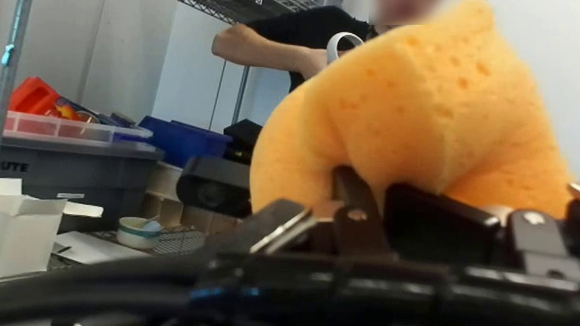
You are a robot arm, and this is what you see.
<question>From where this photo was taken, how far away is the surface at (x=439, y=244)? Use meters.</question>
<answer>Roughly 0.110m.</answer>
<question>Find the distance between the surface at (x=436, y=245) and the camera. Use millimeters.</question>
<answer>Roughly 111mm.</answer>
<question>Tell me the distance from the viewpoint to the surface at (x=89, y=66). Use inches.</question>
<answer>Roughly 74.0in.</answer>
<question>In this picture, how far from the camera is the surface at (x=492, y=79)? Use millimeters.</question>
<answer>Roughly 134mm.</answer>
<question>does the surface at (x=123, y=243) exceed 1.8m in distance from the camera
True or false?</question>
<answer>False.</answer>
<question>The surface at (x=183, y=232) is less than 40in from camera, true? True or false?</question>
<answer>False.</answer>
